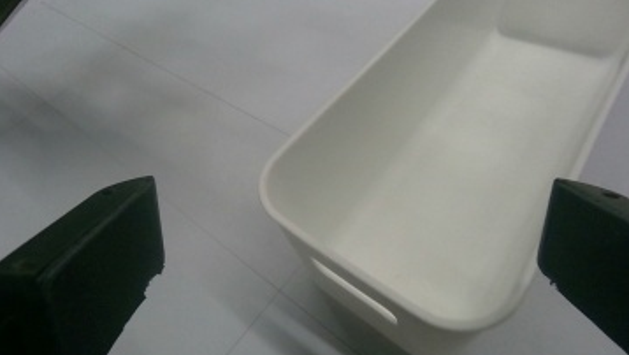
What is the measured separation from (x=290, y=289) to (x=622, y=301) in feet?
0.56

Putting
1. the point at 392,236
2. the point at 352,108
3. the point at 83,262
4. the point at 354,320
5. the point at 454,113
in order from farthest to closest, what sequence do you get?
the point at 454,113 > the point at 392,236 > the point at 354,320 > the point at 352,108 > the point at 83,262

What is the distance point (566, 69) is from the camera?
0.28 m

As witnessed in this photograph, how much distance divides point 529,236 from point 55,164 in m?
0.35

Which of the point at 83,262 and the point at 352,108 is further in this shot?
the point at 352,108

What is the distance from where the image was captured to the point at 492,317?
0.11 metres

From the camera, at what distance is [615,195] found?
0.263 feet

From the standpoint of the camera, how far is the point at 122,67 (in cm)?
37.4

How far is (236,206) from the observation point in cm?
26.0

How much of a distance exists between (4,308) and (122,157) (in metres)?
0.27

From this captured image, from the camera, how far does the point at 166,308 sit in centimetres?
22.7

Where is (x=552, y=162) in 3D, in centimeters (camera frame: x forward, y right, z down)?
(24.0, 15.1, -1.0)

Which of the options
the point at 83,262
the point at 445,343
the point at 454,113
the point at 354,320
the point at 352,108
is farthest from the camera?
the point at 454,113

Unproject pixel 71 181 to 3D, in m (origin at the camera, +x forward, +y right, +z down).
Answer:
(0.298, -0.191, 0.003)

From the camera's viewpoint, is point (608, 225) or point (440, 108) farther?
point (440, 108)

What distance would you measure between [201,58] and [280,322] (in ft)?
0.85

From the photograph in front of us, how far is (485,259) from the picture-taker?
0.703 ft

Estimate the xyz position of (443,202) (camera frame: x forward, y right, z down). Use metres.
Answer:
(0.236, 0.080, 0.016)

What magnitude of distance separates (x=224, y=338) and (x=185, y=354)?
2.3 cm

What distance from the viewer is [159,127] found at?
31.6 centimetres

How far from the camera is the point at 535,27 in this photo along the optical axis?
279 mm

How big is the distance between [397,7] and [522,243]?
24.9 cm

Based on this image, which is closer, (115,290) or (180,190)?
(115,290)
